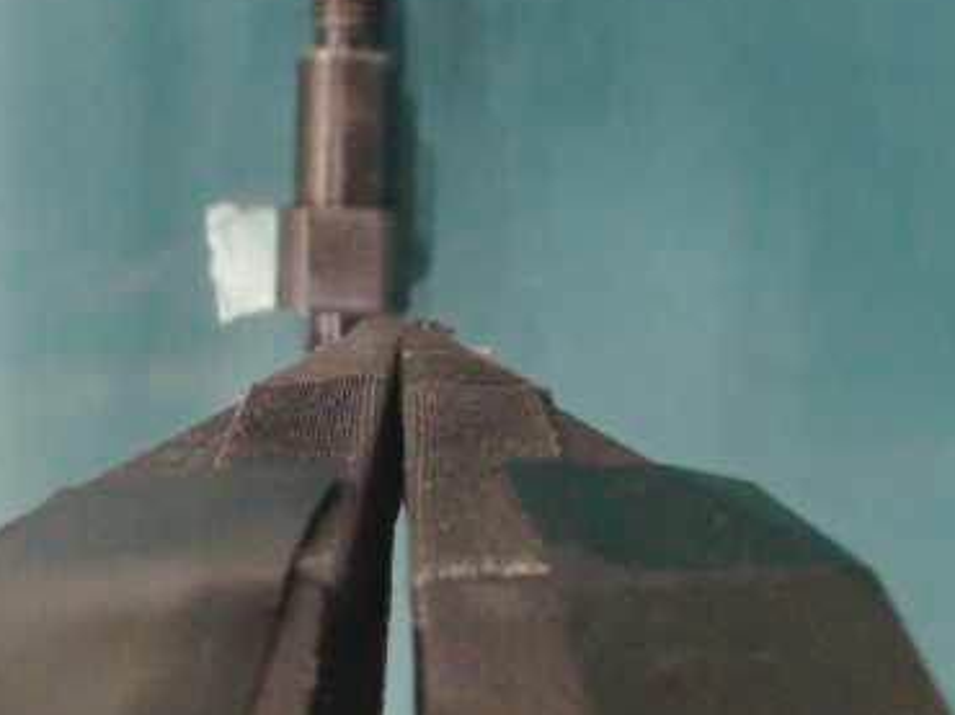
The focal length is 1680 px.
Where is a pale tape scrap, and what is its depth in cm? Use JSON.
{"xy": [238, 256], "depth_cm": 24.3}
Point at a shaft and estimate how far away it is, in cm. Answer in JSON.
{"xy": [339, 138], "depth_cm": 23.2}
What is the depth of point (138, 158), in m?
0.240
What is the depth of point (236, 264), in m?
0.243
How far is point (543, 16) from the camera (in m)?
0.242
